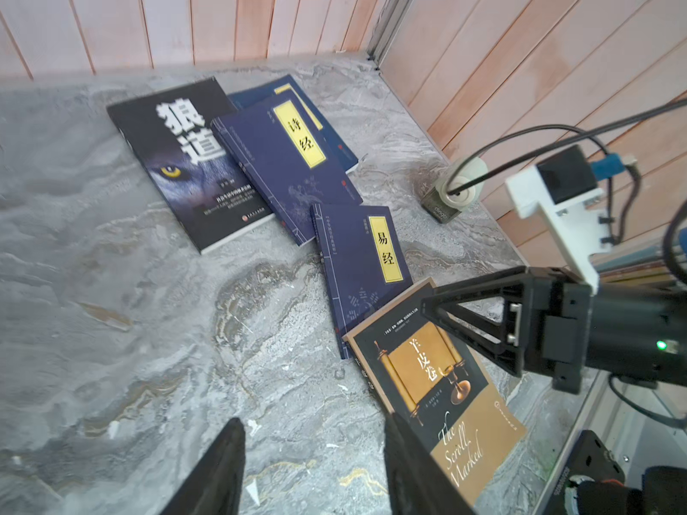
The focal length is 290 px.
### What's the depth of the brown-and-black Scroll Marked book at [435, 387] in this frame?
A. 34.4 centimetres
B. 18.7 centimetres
A

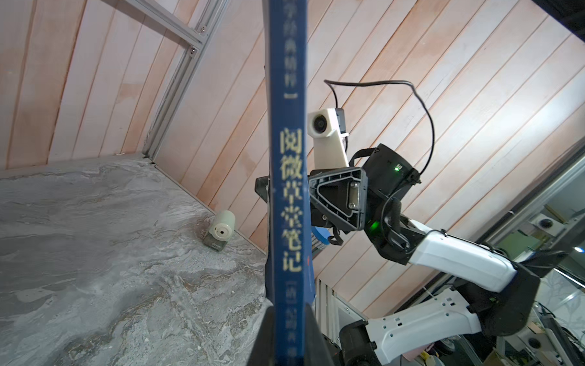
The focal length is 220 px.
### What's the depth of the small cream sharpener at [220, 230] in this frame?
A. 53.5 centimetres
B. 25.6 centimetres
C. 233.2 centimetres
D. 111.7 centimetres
A

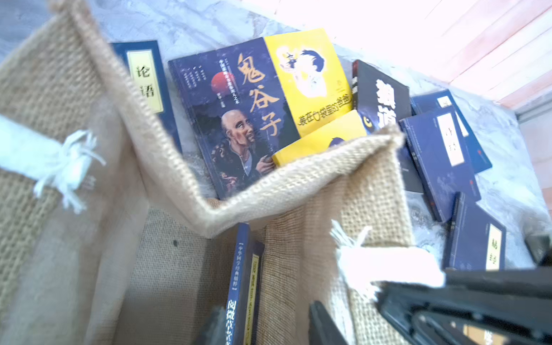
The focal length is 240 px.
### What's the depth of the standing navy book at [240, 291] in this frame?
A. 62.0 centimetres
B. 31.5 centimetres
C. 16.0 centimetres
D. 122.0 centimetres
C

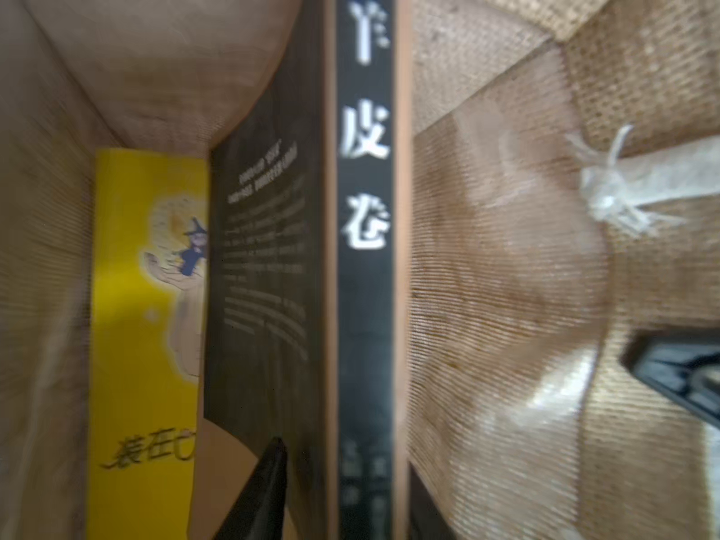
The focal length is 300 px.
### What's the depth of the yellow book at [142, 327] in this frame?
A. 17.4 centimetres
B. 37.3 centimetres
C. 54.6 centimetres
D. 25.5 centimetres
A

